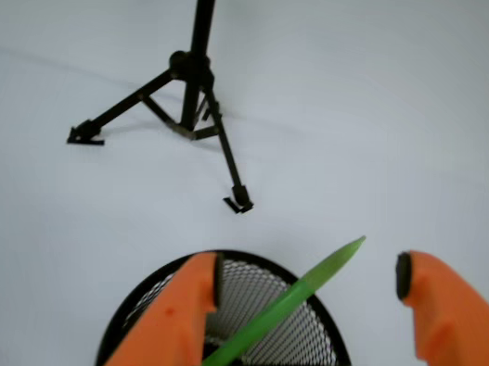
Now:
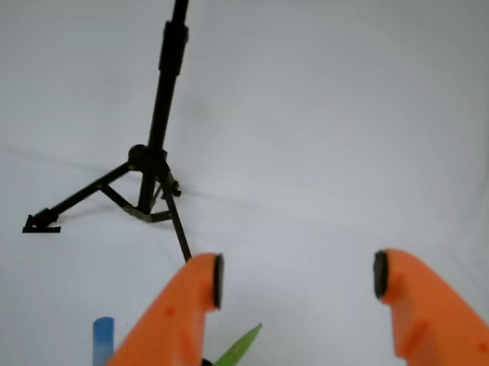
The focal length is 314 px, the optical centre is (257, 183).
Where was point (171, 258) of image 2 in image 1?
[216, 178]
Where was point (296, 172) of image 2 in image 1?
[352, 92]
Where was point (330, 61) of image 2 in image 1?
out of view
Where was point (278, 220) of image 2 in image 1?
[327, 146]
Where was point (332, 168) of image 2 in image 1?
[395, 87]
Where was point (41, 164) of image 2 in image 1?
[78, 76]
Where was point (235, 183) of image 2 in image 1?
[281, 103]
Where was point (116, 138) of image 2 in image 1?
[154, 48]
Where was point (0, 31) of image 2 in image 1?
out of view
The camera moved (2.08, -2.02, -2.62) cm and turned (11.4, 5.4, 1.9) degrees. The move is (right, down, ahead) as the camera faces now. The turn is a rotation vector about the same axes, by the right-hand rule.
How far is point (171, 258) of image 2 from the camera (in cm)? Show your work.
Match in image 1: (216, 178)
Lens distortion: small
Corrected for the turn = (216, 178) rotated by (-11.4, -5.4, -1.9) degrees = (185, 244)
Disparity in x = 185 − 171 = 14 px
Pixels from centre = 185 − 257 = -72 px
Depth = (focal length × move right − pixels from centre × move ahead) ÷ disparity = (314 × 2.08 − (-72) × (-2.62)) ÷ 14 = (653.12 − 188.64) ÷ 14 = 464.48 ÷ 14 = 33.2 cm
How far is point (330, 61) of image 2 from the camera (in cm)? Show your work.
Match in image 1: out of view, so can't triangulate
Estimated depth ≈ 37.2 cm
